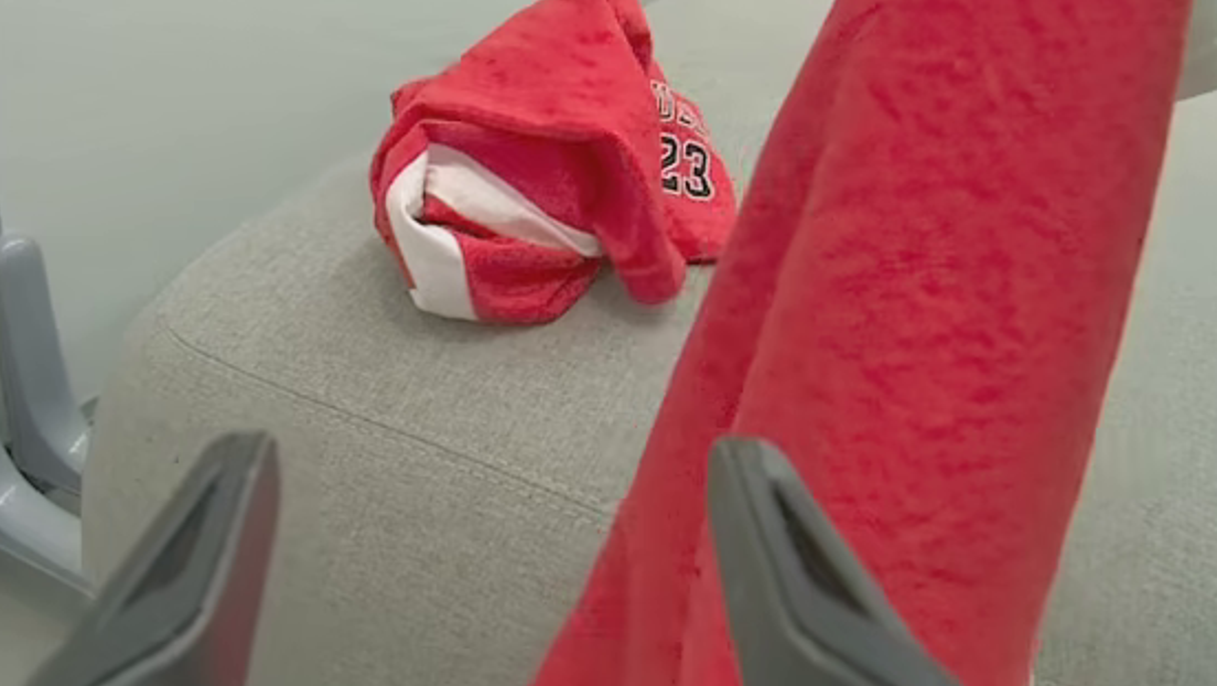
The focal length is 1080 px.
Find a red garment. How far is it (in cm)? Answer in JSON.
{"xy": [554, 173], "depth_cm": 45.6}
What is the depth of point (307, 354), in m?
0.478
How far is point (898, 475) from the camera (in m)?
0.221
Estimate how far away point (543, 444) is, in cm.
43.4
